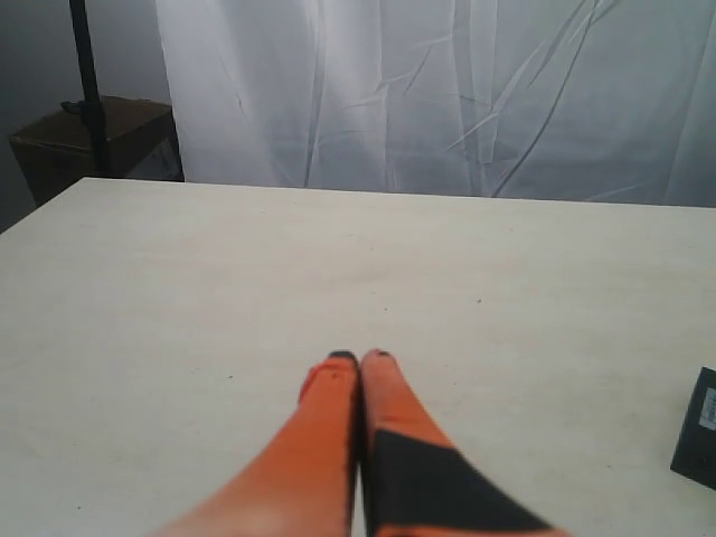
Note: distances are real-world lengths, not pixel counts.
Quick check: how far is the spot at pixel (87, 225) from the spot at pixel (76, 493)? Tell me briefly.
roughly 14.0 in
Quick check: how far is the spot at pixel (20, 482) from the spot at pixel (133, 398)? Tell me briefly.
roughly 3.1 in
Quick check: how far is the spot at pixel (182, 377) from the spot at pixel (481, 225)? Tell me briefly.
roughly 14.4 in
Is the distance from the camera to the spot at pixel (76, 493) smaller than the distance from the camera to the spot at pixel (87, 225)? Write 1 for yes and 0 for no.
1
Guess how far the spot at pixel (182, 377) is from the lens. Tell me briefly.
Approximately 15.6 in.
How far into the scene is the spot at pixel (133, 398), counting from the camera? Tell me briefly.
I'd say 14.8 in.
